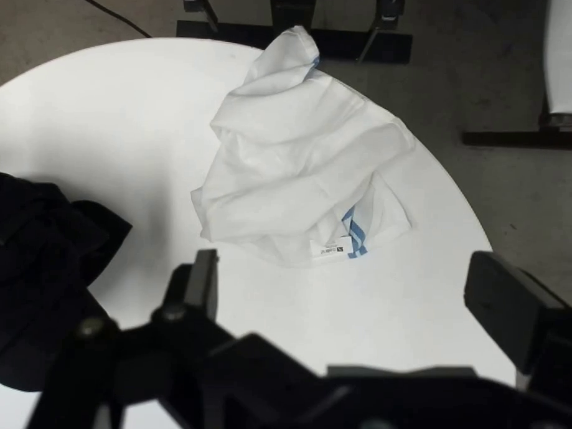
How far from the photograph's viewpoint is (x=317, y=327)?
0.594m

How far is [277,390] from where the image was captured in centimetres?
8.4

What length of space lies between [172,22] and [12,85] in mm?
747

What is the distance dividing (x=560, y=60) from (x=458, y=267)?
486 mm

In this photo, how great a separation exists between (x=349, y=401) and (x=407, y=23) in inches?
50.49

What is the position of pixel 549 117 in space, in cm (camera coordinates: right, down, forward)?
(46.6, -17.3, 84.7)

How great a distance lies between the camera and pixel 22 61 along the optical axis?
125.2 cm

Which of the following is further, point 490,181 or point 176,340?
point 490,181

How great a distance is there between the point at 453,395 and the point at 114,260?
1.876ft

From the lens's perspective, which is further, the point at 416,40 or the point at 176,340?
the point at 416,40

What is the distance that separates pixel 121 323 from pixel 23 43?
3.385 feet

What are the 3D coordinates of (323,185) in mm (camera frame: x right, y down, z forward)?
(41, -31, 502)

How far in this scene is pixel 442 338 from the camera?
588mm

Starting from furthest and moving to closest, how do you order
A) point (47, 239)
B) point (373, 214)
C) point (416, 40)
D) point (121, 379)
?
1. point (416, 40)
2. point (373, 214)
3. point (47, 239)
4. point (121, 379)

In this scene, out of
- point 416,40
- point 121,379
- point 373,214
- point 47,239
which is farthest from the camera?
point 416,40

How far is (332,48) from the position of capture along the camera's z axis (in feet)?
3.791

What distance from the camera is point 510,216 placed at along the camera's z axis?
1.274 meters

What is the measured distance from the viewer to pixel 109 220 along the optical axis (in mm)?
466

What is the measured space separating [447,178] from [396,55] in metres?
0.733

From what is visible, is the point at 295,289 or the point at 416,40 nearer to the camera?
the point at 295,289

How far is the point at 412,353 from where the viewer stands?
59.3 centimetres

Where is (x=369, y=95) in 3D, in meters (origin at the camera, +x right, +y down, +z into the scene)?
(0.221, -0.318, 1.239)

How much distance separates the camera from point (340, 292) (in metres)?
0.587
